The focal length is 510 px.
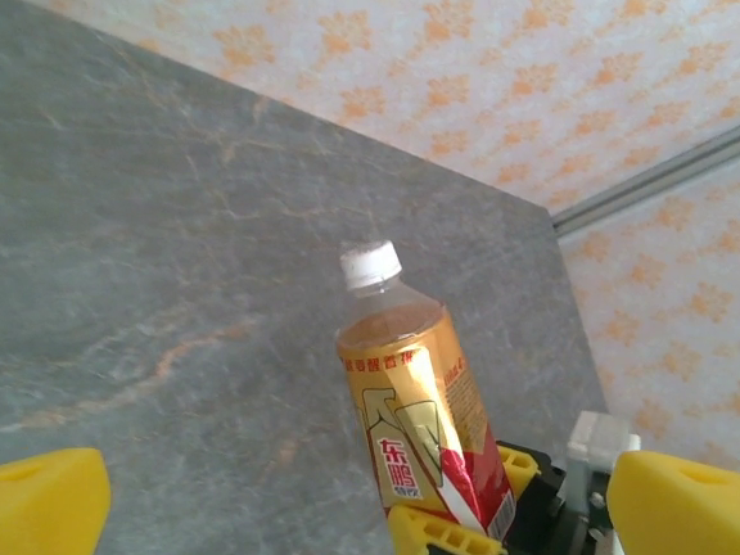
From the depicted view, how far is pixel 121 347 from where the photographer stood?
1.074 ft

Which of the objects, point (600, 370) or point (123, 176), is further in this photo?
point (600, 370)

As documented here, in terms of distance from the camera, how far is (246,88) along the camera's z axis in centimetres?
49.3

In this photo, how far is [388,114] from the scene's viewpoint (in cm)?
57.5

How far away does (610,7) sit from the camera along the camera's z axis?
486mm

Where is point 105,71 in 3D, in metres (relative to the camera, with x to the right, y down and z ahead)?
(-0.211, -0.165, 0.395)

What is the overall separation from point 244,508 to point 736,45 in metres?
0.67

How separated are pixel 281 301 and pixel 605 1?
0.41 metres

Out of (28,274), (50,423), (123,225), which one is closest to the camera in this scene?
(50,423)

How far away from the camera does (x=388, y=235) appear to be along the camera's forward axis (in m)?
0.56

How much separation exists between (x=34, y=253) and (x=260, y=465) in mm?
209

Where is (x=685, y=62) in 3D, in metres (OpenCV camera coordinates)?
(0.350, -0.239, 0.574)

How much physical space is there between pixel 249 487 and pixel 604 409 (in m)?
0.58

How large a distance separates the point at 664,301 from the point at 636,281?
2.01 inches

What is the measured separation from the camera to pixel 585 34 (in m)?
0.51

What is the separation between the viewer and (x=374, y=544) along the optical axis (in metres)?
0.40

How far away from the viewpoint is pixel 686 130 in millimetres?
703

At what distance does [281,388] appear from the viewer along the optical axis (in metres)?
0.40

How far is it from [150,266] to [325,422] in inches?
7.26

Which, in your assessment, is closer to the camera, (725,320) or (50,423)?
(50,423)

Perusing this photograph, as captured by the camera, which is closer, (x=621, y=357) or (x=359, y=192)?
(x=359, y=192)

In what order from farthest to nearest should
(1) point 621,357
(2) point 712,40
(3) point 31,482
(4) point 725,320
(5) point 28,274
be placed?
(1) point 621,357
(4) point 725,320
(2) point 712,40
(5) point 28,274
(3) point 31,482

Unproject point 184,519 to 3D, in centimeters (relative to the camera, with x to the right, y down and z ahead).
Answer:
(-11.9, 15.5, 31.5)
